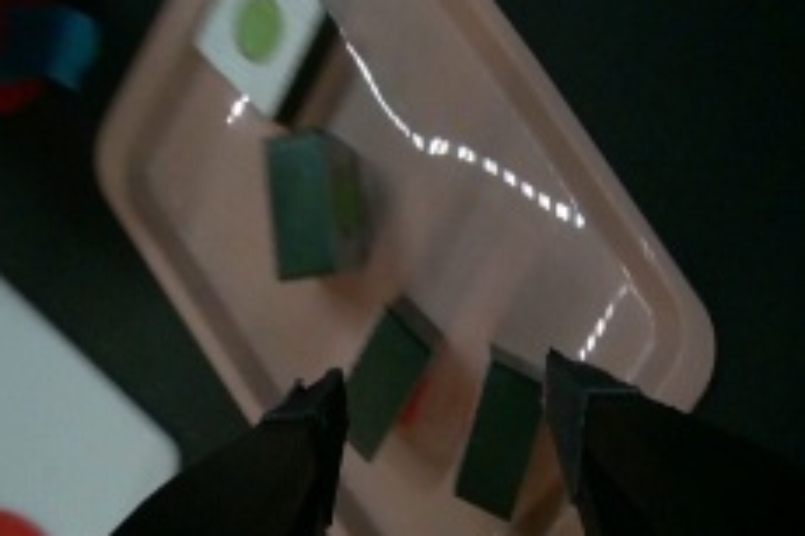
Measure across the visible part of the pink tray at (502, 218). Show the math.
True span ≈ 15.3 cm
Edges: (214, 365), (572, 120)
Span in pixels = sqrt((572 - 214)^2 + (365 - 120)^2) = 434 px
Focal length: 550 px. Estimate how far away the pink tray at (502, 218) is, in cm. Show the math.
Depth = focal length * true span / span in pixels = 550 * 15.3 / 434 = 19.4 cm
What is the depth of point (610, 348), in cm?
20.4
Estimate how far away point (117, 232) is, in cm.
22.9
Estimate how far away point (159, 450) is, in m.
0.229
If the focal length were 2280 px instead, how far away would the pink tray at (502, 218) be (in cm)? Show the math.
Depth = focal length * true span / span in pixels = 2280 * 15.3 / 434 = 80.4 cm
